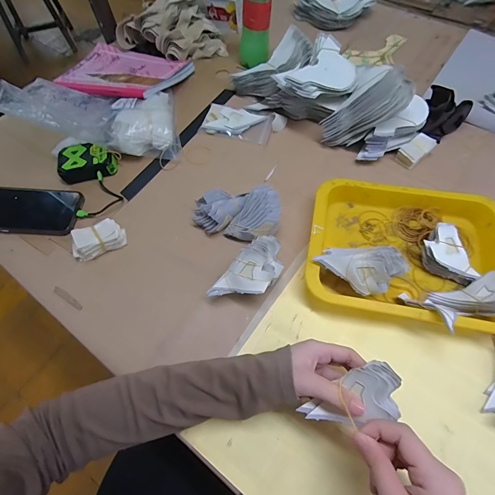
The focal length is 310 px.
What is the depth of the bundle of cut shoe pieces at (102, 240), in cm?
46.9
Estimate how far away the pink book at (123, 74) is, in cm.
64.7
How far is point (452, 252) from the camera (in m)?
0.397
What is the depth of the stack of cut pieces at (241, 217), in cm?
46.9
